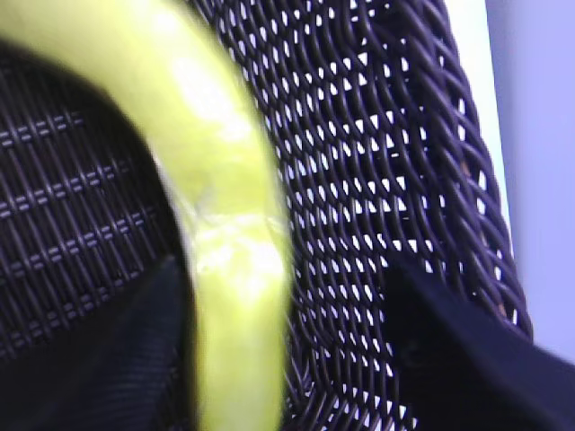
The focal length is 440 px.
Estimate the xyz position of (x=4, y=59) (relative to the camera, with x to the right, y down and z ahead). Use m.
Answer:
(-0.113, -0.055, 0.176)

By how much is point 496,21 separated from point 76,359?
29.2cm

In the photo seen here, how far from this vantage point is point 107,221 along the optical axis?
19.1 centimetres

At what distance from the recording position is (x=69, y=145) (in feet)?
0.61

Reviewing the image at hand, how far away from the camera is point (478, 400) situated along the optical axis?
7.2cm

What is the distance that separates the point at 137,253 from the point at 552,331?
10.78 inches

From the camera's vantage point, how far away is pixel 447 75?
13.2 cm

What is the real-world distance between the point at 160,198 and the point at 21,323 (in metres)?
0.07

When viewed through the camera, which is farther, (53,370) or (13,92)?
(13,92)

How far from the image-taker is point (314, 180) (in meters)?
0.19

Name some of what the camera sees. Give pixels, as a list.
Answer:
- black basket (395,162)

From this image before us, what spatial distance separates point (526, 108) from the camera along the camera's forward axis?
286mm

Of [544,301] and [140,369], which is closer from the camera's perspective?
[140,369]

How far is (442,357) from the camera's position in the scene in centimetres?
8.7

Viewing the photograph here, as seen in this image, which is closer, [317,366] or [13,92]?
[13,92]

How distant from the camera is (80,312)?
186 mm

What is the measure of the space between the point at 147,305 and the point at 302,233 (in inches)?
4.36

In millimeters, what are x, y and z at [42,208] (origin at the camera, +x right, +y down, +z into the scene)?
(-101, 4, 182)
